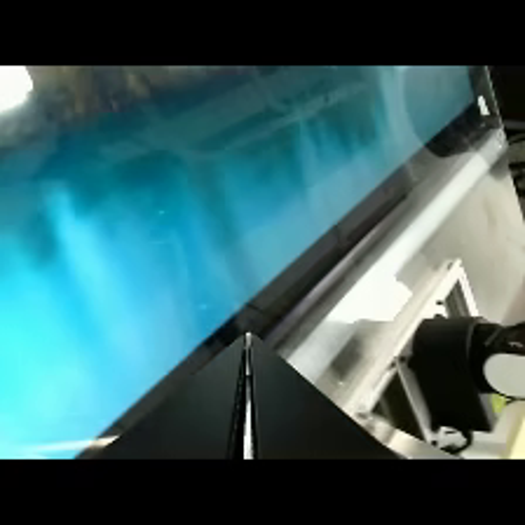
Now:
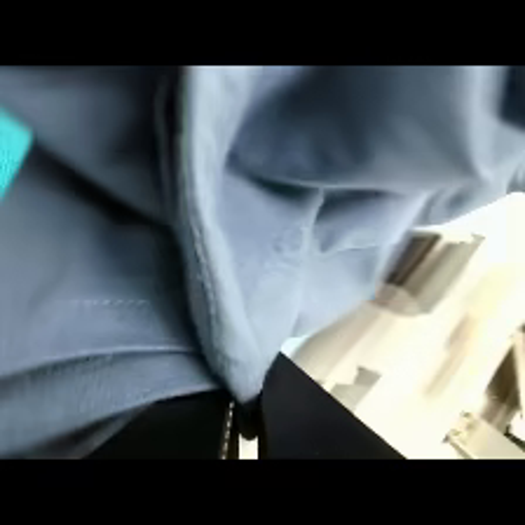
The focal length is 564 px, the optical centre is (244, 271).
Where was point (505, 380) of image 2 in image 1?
[399, 411]
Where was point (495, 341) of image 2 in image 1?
[381, 370]
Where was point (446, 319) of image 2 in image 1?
[332, 339]
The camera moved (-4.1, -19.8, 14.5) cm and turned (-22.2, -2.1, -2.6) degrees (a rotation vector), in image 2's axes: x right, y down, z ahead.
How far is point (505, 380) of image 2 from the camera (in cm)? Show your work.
Match in image 1: (399, 411)
Lens distortion: small
With the camera's turn undone = (399, 411) rotated by (22.2, 2.1, 2.6) degrees = (417, 197)
Shift in y = 197 - 380 = -183 px
Pixels from centre = 197 - 271 = -74 px
Depth = (focal length * move down - pixels from centre * move ahead) / shift = (564 * (-19.8) - (-74) * 14.5) / (-183) = (-11167.2 - (-1073)) / (-183) = -10094.2 / (-183) = 55.2 cm
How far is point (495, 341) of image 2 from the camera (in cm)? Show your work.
Match in image 1: (381, 370)
Lens distortion: small
With the camera's turn undone = (381, 370) rotated by (22.2, 2.1, 2.6) degrees = (405, 155)
Shift in y = 155 - 341 = -186 px
Pixels from centre = 155 - 271 = -116 px
Depth = (focal length * move down - pixels from centre * move ahead) / shift = (564 * (-19.8) - (-116) * 14.5) / (-186) = (-11167.2 - (-1682)) / (-186) = -9485.2 / (-186) = 51.0 cm
